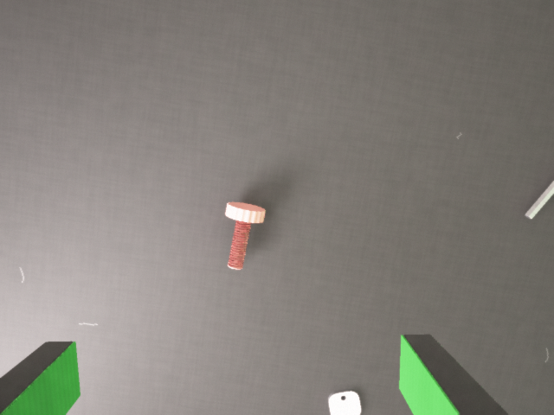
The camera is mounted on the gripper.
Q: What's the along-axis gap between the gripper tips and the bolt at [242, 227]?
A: ~4.9 inches
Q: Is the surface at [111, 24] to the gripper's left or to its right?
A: left
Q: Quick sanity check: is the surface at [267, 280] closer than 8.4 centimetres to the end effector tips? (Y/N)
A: N
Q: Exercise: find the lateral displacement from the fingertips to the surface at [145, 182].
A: left: 2.7 inches
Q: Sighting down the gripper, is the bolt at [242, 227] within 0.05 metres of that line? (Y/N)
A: Y
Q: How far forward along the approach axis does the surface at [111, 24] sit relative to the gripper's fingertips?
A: ~5.4 inches
